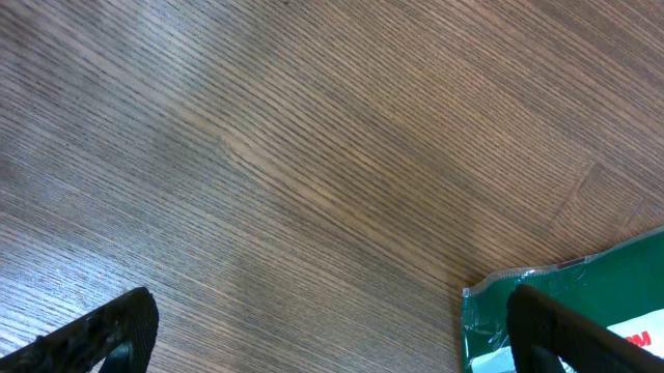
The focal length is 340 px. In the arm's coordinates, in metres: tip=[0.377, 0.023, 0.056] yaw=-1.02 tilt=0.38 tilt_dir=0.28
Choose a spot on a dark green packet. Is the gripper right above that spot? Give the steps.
Dark green packet: pixel (607, 284)
Spot straight below the gripper: (315, 243)
Error right in the picture ≈ 0.149 m
Error up in the picture ≈ -0.022 m
Picture right, in the arm's axes = (cos(yaw), sin(yaw)) = (cos(-1.02), sin(-1.02)) = (0.523, -0.852)
Picture up, in the arm's axes = (-sin(yaw), cos(yaw)) = (0.852, 0.523)
Move = error right × picture right + error up × picture up = 0.149 × (0.523, -0.852) + (-0.022) × (0.852, 0.523) = (0.059, -0.138) m
Goal = tip + move = (0.377, 0.023) + (0.059, -0.138) = (0.436, -0.115) m
Distance to move = √(0.059² + (-0.138)²) = 0.150 m
Lined up (within 0.02 m)? 0.150 ≥ 0.02, so no
